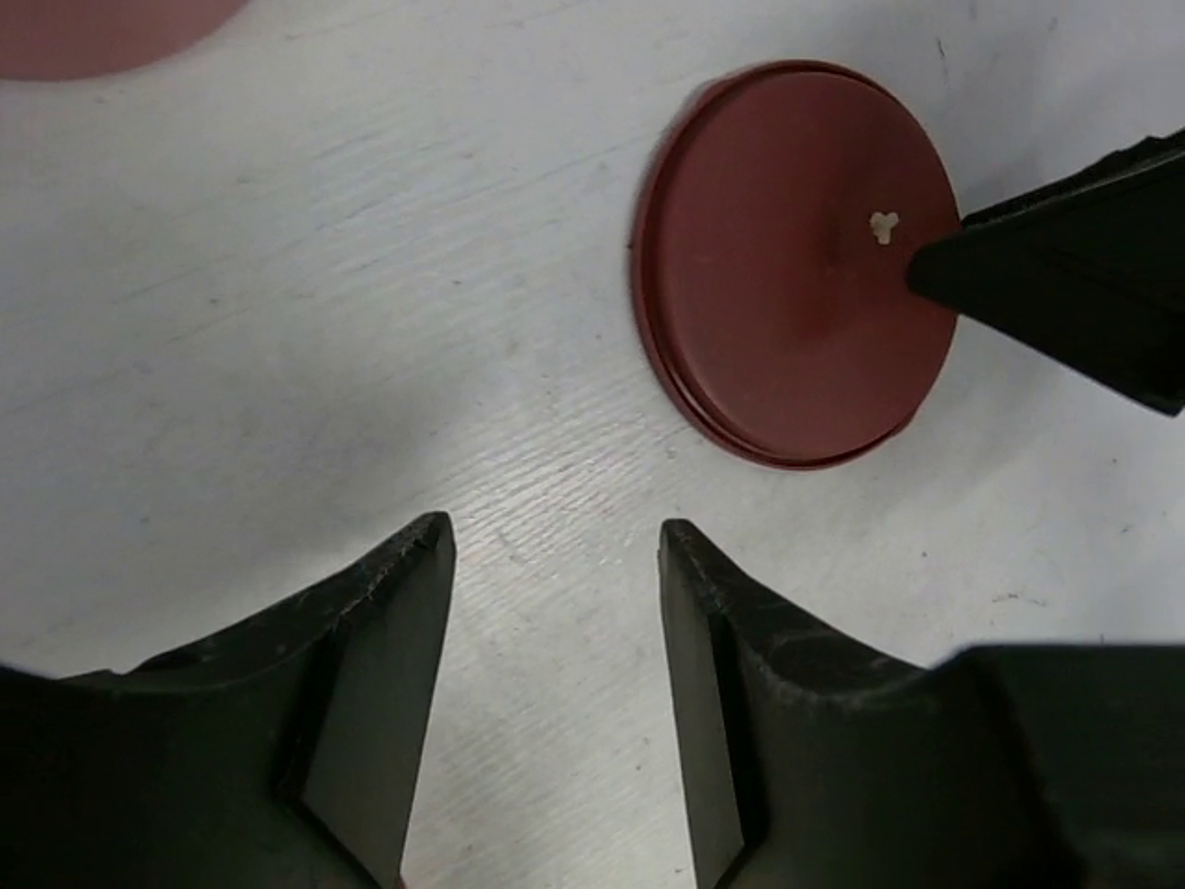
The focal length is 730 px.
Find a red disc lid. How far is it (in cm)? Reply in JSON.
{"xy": [797, 193], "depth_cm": 24.9}
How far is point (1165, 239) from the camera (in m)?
0.181
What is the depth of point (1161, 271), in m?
0.183
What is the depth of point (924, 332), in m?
0.277
